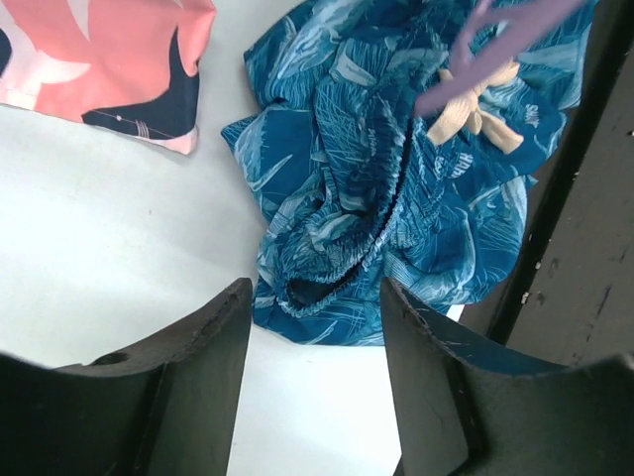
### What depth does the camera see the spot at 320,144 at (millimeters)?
243mm.

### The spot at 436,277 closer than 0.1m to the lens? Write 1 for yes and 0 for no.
0

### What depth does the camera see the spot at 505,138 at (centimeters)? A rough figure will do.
25cm.

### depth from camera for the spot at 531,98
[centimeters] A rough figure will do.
27cm.

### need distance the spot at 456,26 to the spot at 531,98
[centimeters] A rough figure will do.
10cm.

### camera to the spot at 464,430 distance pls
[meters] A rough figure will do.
0.06m.

